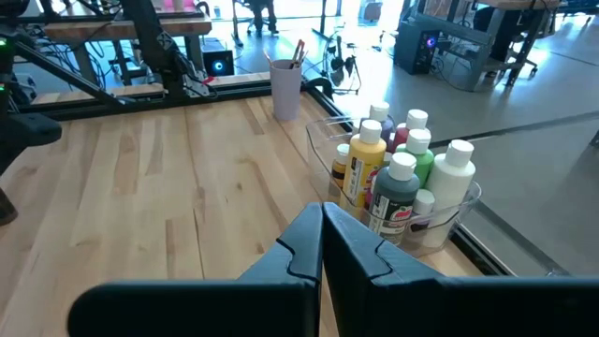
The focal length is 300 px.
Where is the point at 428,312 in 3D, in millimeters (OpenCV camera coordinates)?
(17, 19, 40)

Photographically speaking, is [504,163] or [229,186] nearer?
[229,186]

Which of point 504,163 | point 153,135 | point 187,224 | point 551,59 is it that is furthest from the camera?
point 551,59

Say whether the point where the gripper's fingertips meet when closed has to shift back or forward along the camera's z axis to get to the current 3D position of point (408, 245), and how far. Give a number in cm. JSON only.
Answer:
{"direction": "forward", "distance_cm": 29.9}

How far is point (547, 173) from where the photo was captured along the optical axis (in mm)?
1991

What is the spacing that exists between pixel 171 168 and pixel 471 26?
3.588 metres

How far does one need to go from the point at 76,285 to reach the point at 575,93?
419.5cm

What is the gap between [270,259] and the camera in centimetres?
6.6

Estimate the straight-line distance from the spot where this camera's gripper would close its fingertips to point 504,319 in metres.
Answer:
0.075

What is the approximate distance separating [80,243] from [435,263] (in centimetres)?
50.3

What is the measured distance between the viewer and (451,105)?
280.8 cm

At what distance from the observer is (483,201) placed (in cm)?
176.5

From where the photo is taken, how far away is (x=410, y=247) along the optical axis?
16.16 inches

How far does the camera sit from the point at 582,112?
2.729 m

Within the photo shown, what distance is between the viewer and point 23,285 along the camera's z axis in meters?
0.377

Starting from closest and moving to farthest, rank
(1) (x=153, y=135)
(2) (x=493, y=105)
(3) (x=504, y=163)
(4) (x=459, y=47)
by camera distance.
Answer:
1. (1) (x=153, y=135)
2. (3) (x=504, y=163)
3. (2) (x=493, y=105)
4. (4) (x=459, y=47)

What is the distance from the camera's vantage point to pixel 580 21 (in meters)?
5.094

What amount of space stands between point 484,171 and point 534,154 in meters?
0.521

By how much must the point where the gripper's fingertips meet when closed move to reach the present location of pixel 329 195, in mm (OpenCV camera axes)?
(45, 33, 422)

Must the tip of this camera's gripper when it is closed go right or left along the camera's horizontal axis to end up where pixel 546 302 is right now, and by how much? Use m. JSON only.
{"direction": "right", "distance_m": 0.018}

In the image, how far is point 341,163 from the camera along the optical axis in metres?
0.467

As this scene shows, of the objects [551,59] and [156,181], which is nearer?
[156,181]

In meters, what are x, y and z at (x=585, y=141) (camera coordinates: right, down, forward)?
(2.221, -0.184, 2.320)

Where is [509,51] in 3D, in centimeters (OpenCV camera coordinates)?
(214.7, -116.2, 304.4)

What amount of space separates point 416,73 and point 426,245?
3440 millimetres

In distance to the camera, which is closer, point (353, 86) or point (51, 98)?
point (51, 98)

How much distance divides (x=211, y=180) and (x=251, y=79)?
0.467 metres
